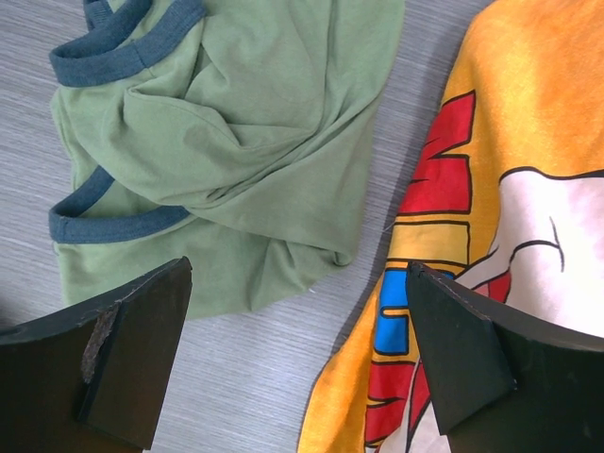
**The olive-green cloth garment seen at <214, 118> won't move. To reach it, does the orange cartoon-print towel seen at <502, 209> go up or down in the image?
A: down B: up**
B

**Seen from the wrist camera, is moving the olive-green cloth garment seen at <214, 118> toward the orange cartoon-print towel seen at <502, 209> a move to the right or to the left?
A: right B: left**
A

